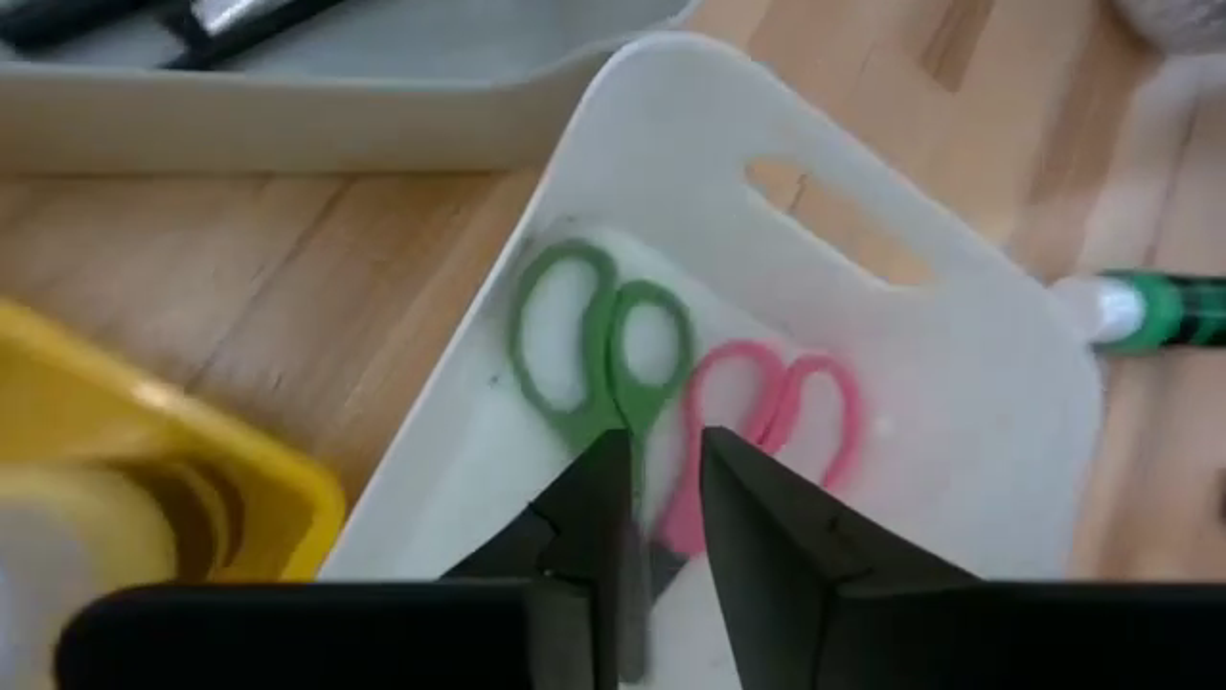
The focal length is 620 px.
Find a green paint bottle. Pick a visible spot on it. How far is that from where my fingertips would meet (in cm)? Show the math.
Where the fingertips would meet: pixel (674, 460), depth ≈ 11.0 cm
Green paint bottle: pixel (1142, 309), depth ≈ 23.8 cm
Forward = object depth − fingertip depth = 23.8 − 11.0 = 12.8 cm
Right of the fingertips ≈ 19.4 cm
Down from the fingertips ≈ -3.5 cm
Straight-line distance = √(forward² + right² + down²) = √(12.8² + 19.4² + (-3.5)²) = 23.5 cm
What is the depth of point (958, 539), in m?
0.156
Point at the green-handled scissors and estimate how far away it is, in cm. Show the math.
Pixel: (623, 403)
Opposite edges: (514, 307), (667, 402)
Apparent span = √((667 − 514)² + (402 − 307)²) = 180 px
Real span ≈ 5.4 cm
Distance = focal length × real span ÷ apparent span = 620 × 5.4 ÷ 180 = 18.6 cm
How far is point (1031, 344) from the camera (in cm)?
15.2
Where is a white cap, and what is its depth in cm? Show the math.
Pixel: (1104, 303)
Opposite edges: (1083, 277), (1127, 337)
Apparent span = √((1127 − 1083)² + (337 − 277)²) = 74 px
Real span ≈ 2.9 cm
Distance = focal length × real span ÷ apparent span = 620 × 2.9 ÷ 74 = 24.3 cm
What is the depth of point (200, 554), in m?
0.111
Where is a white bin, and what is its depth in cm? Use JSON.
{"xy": [968, 357], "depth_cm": 16.8}
